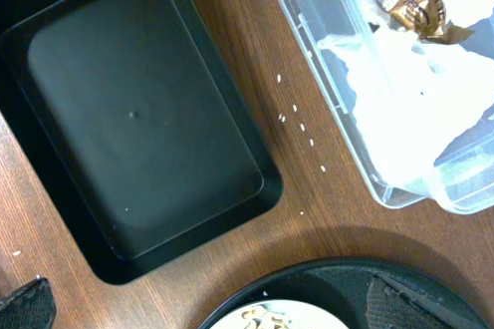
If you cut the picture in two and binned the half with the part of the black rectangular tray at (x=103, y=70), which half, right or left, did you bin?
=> left
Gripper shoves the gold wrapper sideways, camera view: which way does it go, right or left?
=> right
